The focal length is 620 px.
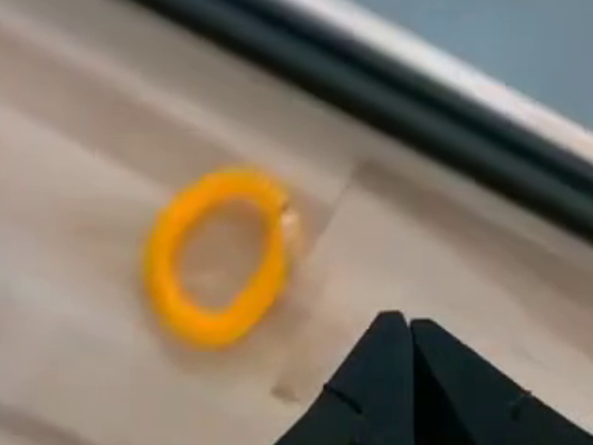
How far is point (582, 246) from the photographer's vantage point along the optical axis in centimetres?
26.9

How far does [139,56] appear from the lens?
0.264m

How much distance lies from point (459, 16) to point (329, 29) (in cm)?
108.3

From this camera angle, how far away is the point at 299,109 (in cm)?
26.7

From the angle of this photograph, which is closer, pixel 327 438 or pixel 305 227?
pixel 327 438

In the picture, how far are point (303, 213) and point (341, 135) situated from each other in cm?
3.9

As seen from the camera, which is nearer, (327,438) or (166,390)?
(327,438)

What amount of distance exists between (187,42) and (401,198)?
0.113m

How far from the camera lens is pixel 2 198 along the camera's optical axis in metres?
0.243

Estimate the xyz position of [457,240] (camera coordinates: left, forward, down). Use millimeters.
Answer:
(-70, 262, 8)

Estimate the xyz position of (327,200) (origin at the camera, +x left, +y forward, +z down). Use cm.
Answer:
(-1.4, 25.9, -0.9)

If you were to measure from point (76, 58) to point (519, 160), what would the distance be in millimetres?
190

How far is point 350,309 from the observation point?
24.9cm

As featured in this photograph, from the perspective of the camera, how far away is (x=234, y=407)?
0.766 feet

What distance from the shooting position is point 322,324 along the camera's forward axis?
0.246m

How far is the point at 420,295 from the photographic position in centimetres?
25.4

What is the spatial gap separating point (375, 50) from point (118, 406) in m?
0.172

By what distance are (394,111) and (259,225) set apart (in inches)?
2.92

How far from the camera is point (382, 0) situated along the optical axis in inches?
48.27

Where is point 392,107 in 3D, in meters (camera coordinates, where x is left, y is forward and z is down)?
(-0.041, 0.259, -0.049)

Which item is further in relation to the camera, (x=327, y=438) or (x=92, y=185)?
(x=92, y=185)
